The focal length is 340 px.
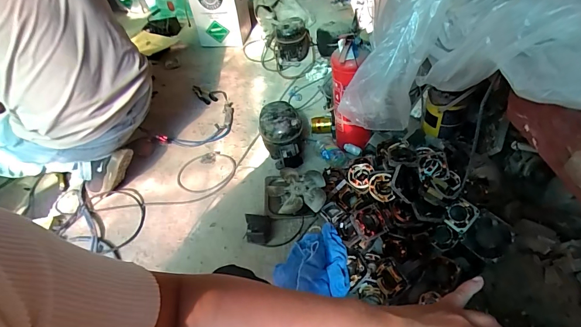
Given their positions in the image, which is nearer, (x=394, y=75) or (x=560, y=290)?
(x=394, y=75)

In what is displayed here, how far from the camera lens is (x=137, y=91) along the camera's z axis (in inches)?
40.37

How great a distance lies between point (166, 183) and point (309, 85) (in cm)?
74.9

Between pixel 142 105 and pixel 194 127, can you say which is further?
pixel 194 127

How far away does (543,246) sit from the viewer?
825 mm

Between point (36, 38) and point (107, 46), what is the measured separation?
155mm

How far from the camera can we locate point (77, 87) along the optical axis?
91.3cm

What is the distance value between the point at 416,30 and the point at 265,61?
4.202 feet

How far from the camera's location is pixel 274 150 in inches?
46.13

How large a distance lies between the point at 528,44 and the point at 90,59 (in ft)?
3.260

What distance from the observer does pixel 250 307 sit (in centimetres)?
33.9

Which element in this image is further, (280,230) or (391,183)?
(280,230)

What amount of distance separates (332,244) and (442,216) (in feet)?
0.972

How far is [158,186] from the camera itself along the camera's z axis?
1222 mm

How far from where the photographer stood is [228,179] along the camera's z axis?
1.214 meters

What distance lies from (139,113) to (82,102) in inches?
8.10

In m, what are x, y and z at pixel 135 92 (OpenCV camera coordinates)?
(-0.452, -0.210, 1.027)

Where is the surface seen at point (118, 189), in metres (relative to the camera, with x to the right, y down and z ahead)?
(-0.584, 0.087, 1.210)

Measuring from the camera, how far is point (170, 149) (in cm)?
135.1

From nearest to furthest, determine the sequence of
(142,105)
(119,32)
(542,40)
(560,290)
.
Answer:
(542,40) < (560,290) < (119,32) < (142,105)

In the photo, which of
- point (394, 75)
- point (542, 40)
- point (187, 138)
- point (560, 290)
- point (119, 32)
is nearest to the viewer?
point (542, 40)

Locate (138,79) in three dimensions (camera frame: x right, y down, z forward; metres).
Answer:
(-0.447, -0.249, 1.032)

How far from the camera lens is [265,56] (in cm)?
174.2
